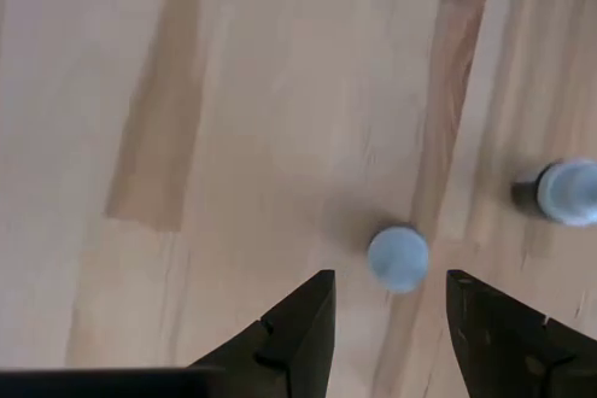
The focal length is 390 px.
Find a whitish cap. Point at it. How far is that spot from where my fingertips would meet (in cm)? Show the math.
Where the fingertips would meet: at (393, 285), depth ~ 10.9 cm
Whitish cap: at (398, 258), depth ~ 10.1 cm
Ahead = object depth - fingertip depth = 10.1 - 10.9 = -0.8 cm
Right of the fingertips ~ 0.1 cm
Down from the fingertips ~ -0.8 cm
Total distance = sqrt(ahead**2 + right**2 + down**2) = sqrt((-0.8)**2 + 0.1**2 + (-0.8)**2) = 1.1 cm
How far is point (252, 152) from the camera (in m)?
0.142
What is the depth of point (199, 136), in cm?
14.3
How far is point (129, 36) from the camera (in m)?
0.141
